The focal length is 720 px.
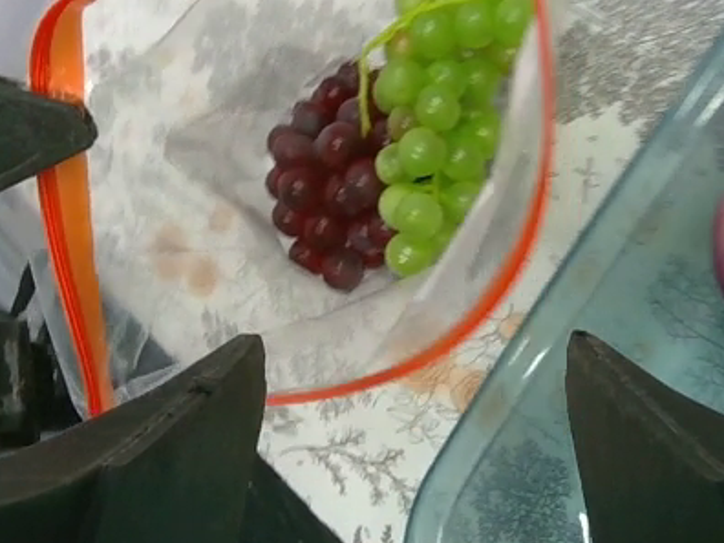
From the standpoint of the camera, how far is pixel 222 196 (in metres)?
0.475

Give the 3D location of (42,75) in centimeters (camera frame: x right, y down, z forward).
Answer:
(-8.1, -5.0, 18.8)

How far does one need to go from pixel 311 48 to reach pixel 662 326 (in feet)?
0.863

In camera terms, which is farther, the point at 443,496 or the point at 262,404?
the point at 443,496

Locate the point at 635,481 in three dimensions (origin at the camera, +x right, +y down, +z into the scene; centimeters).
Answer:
(3.9, 3.0, 9.9)

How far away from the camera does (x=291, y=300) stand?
1.414ft

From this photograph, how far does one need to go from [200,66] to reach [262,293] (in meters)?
0.169

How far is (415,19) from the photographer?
11.29 inches

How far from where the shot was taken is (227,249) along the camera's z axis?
18.41 inches

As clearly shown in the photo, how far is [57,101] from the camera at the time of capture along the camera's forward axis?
0.607ft

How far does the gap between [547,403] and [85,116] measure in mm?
233

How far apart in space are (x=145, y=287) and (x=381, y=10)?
0.253m

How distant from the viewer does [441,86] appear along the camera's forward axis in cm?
27.8

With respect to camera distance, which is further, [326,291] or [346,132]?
[326,291]

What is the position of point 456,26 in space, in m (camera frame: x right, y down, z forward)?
(0.037, -0.097, 0.281)

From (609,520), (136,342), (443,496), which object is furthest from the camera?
(136,342)

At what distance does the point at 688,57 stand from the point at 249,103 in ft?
0.889

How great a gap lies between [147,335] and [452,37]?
323 mm

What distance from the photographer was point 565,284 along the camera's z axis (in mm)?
255

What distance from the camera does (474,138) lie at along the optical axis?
0.283 meters

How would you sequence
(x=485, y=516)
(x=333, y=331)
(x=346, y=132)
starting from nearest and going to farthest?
(x=346, y=132) → (x=485, y=516) → (x=333, y=331)

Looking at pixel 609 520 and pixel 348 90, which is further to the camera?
pixel 348 90

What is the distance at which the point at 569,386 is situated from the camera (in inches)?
5.65
